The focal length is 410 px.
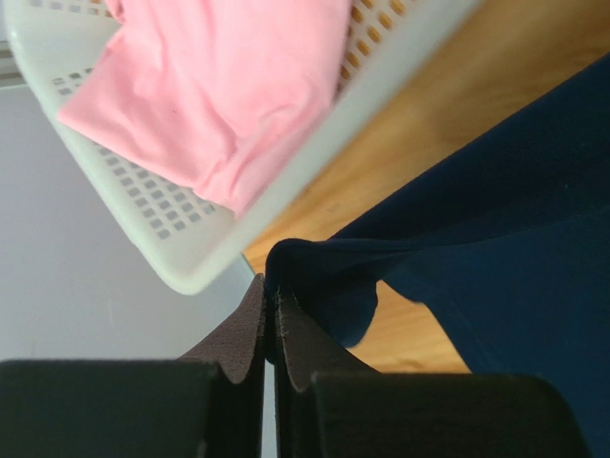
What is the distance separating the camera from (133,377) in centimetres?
3.2

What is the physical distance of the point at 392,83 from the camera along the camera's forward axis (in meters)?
0.144

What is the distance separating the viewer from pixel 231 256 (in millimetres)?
238

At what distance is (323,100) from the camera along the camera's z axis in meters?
0.259

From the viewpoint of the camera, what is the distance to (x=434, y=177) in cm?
17.8

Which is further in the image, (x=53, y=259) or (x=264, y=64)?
(x=53, y=259)

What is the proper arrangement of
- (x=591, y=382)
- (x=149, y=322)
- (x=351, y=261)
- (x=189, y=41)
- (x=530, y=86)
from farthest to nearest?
1. (x=149, y=322)
2. (x=189, y=41)
3. (x=591, y=382)
4. (x=530, y=86)
5. (x=351, y=261)

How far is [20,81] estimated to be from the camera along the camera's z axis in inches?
15.98

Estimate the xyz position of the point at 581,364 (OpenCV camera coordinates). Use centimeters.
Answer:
(15.2, 7.5, 23.7)

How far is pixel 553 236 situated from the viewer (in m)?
0.210

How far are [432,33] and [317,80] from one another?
128 mm

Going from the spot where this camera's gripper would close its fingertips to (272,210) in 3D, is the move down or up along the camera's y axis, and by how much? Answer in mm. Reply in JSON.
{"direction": "up", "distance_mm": 30}

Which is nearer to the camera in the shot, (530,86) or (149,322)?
(530,86)

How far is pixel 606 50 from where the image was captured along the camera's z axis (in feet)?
0.622

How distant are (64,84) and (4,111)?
12.5 centimetres

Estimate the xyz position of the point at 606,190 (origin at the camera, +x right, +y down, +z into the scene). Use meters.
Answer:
(0.125, -0.016, 0.180)

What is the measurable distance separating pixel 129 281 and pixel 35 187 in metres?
0.128

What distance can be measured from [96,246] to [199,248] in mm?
154

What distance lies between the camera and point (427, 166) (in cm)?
25.8

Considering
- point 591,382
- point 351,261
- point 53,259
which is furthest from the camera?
point 53,259

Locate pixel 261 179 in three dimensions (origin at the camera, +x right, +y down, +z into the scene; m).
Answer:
(-0.030, -0.034, 0.282)

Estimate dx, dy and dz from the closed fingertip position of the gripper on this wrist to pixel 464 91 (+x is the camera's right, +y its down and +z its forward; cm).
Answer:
(9.8, -9.5, 8.2)

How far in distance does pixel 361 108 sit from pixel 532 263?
0.442ft

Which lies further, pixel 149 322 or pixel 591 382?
pixel 149 322

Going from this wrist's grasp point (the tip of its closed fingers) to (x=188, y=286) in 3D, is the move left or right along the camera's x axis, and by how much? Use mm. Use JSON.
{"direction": "left", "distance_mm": 69}

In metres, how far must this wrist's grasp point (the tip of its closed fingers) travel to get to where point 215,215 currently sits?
0.192

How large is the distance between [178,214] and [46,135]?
208 mm
